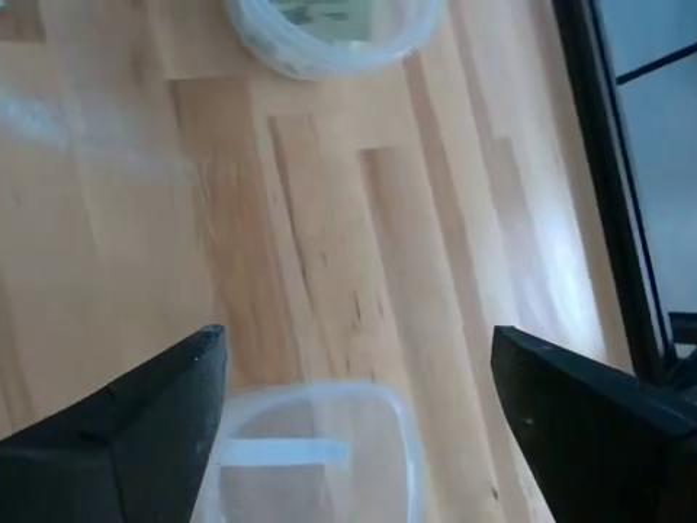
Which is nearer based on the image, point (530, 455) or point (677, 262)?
point (530, 455)

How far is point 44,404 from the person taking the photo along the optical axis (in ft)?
0.58

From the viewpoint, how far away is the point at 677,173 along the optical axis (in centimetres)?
182.6

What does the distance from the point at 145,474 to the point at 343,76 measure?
22.9cm

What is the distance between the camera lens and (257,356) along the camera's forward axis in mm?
218

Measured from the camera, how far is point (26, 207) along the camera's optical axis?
0.584 feet

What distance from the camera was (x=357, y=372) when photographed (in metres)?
0.24

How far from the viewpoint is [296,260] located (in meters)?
0.23

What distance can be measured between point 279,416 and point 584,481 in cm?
16.3

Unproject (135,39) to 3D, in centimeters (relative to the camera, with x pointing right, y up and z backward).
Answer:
(-9.5, 9.8, -20.3)

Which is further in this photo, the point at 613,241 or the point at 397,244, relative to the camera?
the point at 613,241

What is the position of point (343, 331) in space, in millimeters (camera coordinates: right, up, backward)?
(-3, -36, -240)

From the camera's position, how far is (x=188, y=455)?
0.266 ft

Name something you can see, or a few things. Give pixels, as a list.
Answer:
- small clear cup (307, 451)

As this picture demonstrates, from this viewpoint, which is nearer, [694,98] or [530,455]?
[530,455]

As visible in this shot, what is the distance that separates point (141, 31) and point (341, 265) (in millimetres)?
143

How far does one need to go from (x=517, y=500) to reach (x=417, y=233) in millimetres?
170

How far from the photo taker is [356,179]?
251 millimetres
